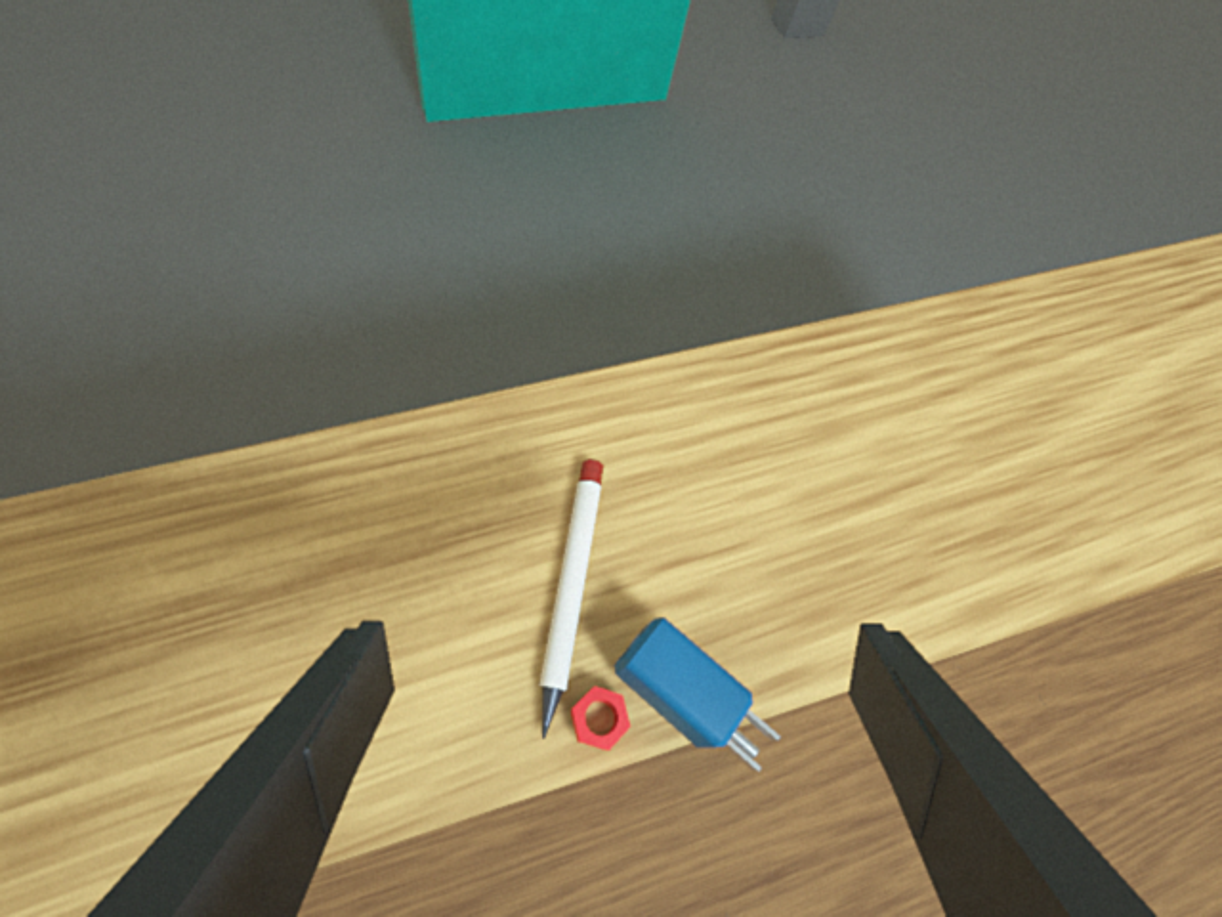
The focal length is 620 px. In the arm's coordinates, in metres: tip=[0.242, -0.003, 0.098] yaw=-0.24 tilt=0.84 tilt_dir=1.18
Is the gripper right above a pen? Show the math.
Pen: pixel (569, 591)
Where the gripper would land if it went straight down: (569, 699)
Gap right in the picture: about -0.002 m
Gap up in the picture: about 0.040 m
Picture right, in the arm's axes = (cos(yaw), sin(yaw)) = (cos(-0.24), sin(-0.24)) = (0.971, -0.238)
Picture up, in the arm's axes = (-sin(yaw), cos(yaw)) = (0.238, 0.971)
Move = gap right * picture right + gap up * picture up = -0.002 * (0.971, -0.238) + 0.040 * (0.238, 0.971) = (0.008, 0.039) m
Goal = tip + move = (0.242, -0.003) + (0.008, 0.039) = (0.250, 0.036) m
Distance to move = sqrt(0.008^2 + 0.039^2) = 0.040 m
Lined up (within 0.02 m)? 0.040 >= 0.02, so no
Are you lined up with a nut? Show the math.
Nut: pixel (617, 711)
Where the gripper would land if it went straight down: (569, 699)
Gap right in the picture: about 0.016 m
Gap up in the picture: about -0.004 m
Picture right, in the arm's axes = (cos(yaw), sin(yaw)) = (cos(-0.24), sin(-0.24)) = (0.971, -0.238)
Picture up, in the arm's axes = (-sin(yaw), cos(yaw)) = (0.238, 0.971)
Move = gap right * picture right + gap up * picture up = 0.016 * (0.971, -0.238) + (-0.004) * (0.238, 0.971) = (0.015, -0.008) m
Goal = tip + move = (0.242, -0.003) + (0.015, -0.008) = (0.257, -0.011) m
Distance to move = sqrt(0.015^2 + (-0.008)^2) = 0.017 m
Lined up (within 0.02 m)? 0.017 < 0.02, so yes
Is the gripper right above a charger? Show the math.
Charger: pixel (690, 690)
Where the gripper would land if it went straight down: (569, 699)
Gap right in the picture: about 0.039 m
Gap up in the picture: about 0.001 m
Picture right, in the arm's axes = (cos(yaw), sin(yaw)) = (cos(-0.24), sin(-0.24)) = (0.971, -0.238)
Picture up, in the arm's axes = (-sin(yaw), cos(yaw)) = (0.238, 0.971)
Move = gap right * picture right + gap up * picture up = 0.039 * (0.971, -0.238) + 0.001 * (0.238, 0.971) = (0.038, -0.008) m
Goal = tip + move = (0.242, -0.003) + (0.038, -0.008) = (0.280, -0.011) m
Distance to move = sqrt(0.038^2 + (-0.008)^2) = 0.039 m
Lined up (within 0.02 m)? 0.039 >= 0.02, so no
